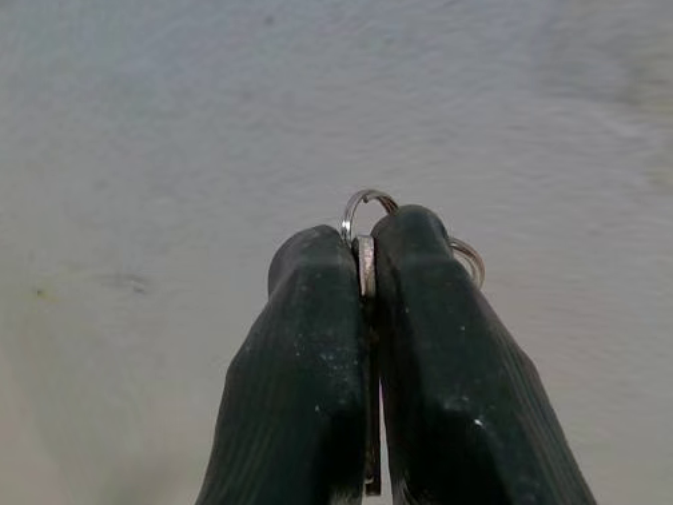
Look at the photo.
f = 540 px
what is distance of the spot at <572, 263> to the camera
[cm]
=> ~21.1 cm
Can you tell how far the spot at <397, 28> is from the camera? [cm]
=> ~18.0 cm
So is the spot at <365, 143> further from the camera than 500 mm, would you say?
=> no
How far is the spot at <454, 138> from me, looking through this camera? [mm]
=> ~196 mm
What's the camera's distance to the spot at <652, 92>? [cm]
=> ~17.1 cm
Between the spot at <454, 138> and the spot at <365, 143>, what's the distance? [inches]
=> ~1.3 in
